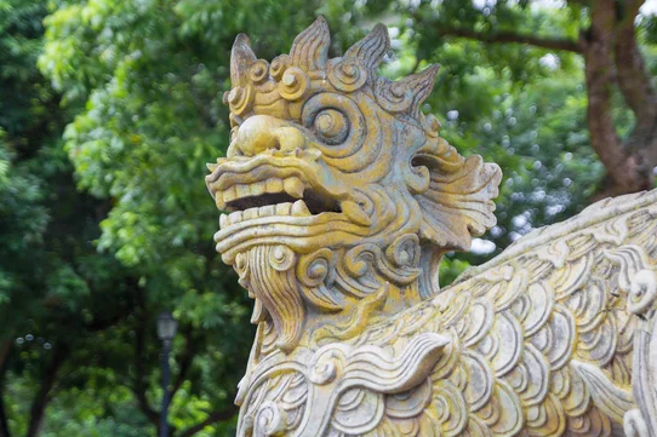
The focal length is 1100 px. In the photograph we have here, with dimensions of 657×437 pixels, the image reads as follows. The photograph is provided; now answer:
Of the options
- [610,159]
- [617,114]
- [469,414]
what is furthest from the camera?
[617,114]

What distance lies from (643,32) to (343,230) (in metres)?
5.06

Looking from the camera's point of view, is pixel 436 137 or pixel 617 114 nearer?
pixel 436 137

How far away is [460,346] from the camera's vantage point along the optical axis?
113 inches

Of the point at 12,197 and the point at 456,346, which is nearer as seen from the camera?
the point at 456,346

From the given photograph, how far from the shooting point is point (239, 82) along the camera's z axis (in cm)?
340

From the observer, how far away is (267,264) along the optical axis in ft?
10.3

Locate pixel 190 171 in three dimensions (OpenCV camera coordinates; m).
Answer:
(-0.85, -0.29, 6.79)

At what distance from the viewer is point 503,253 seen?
308cm

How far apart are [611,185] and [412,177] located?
11.5ft

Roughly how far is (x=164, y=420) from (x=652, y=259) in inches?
284

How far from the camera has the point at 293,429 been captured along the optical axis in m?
3.02

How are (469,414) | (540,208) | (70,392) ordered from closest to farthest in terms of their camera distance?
(469,414)
(540,208)
(70,392)

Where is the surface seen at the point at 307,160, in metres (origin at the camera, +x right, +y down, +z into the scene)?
(-0.06, -0.17, 3.14)

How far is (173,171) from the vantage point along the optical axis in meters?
6.88

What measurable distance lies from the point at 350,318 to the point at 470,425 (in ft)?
1.78

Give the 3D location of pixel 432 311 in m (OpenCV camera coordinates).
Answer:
(0.29, 0.26, 3.06)

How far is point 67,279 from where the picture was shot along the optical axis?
367 inches

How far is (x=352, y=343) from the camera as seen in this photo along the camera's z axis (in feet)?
10.2

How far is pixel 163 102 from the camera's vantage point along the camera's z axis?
7.05 meters

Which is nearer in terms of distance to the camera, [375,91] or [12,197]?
[375,91]

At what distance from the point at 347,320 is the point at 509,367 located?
0.59 metres

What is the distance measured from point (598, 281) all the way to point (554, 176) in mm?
7403
